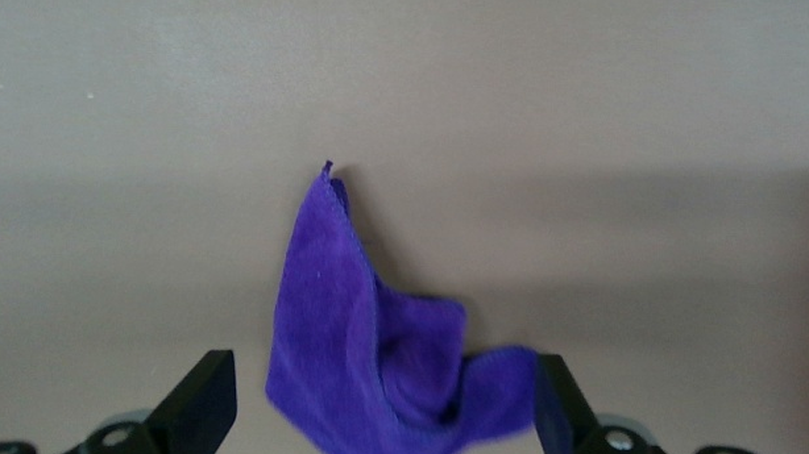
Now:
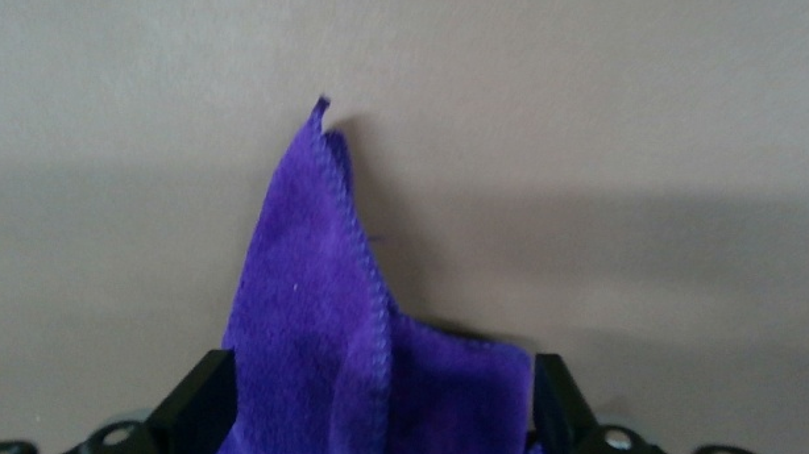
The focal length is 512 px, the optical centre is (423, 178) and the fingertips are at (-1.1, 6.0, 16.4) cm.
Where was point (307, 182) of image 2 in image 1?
[323, 212]
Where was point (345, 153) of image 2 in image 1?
[344, 191]
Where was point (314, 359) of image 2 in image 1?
[333, 317]
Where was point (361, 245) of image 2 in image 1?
[358, 247]
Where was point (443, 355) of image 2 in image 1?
[410, 309]
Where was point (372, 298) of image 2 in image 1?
[366, 278]
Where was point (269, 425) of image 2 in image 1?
[309, 358]
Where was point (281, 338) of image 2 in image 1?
[312, 306]
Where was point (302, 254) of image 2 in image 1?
[321, 255]
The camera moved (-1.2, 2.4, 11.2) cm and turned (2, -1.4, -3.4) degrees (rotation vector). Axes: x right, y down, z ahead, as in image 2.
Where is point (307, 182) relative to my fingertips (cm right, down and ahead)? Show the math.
Match in image 1: (323, 212)
Lens distortion: small
Without the rotation = (323, 212) rotated by (-2, 1.4, 3.4) degrees = (333, 224)
Parallax in y = 224 - 182 = 42 px
Pixels from centre = 224 - 178 = 46 px
Depth = (focal length × move down - pixels from centre × move ahead) / parallax = (512 × 2.4 - 46 × 11.2) / 42 = (1228.8 - 515.2) / 42 = 713.6 / 42 = 17.0 cm
Right of the camera = (x - centre x) × depth / focal length = (307 - 423) × 17.0 / 512 = -3.9 cm
Down from the camera = (y - centre y) × depth / focal length = (182 - 178) × 17.0 / 512 = 0.1 cm
From the fingertips = (right, down, depth) - fingertips = (-3.9, 0.1, 17.0) - (-1.1, 6.0, 16.4) = (-2.8, -5.9, 0.6) cm
Between the fingers? no
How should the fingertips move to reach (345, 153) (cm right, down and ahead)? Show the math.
Match in image 1: (344, 191)
Lens distortion: small
Without the rotation = (344, 191) rotated by (-2, 1.4, 3.4) degrees = (356, 204)
Parallax in y = 204 - 153 = 51 px
Pixels from centre = 204 - 178 = 26 px
Depth = (focal length × move down - pixels from centre × move ahead) / parallax = (512 × 2.4 - 26 × 11.2) / 51 = (1228.8 - 291.2) / 51 = 937.6 / 51 = 18.4 cm
Right of the camera = (x - centre x) × depth / focal length = (345 - 423) × 18.4 / 512 = -2.8 cm
Down from the camera = (y - centre y) × depth / focal length = (153 - 178) × 18.4 / 512 = -0.9 cm
From the fingertips = (right, down, depth) - fingertips = (-2.8, -0.9, 18.4) - (-1.1, 6.0, 16.4) = (-1.7, -6.9, 2.0) cm
Between the fingers? no
